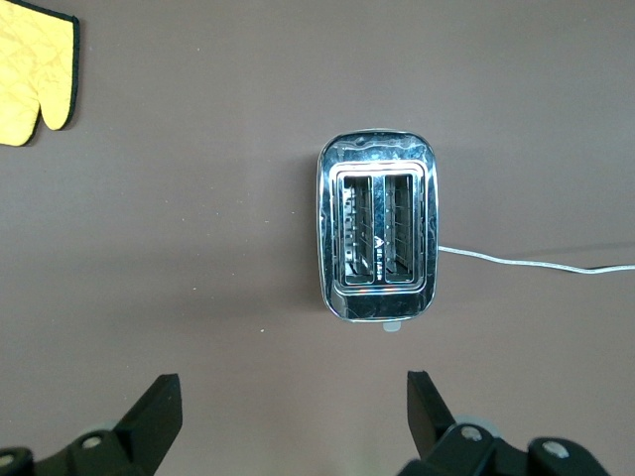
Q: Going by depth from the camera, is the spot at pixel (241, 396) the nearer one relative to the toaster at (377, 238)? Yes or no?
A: No.
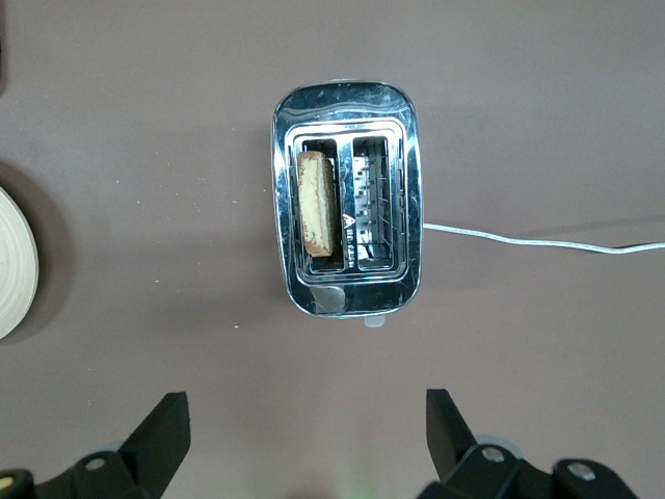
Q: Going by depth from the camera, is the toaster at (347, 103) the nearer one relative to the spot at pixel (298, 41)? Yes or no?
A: Yes.
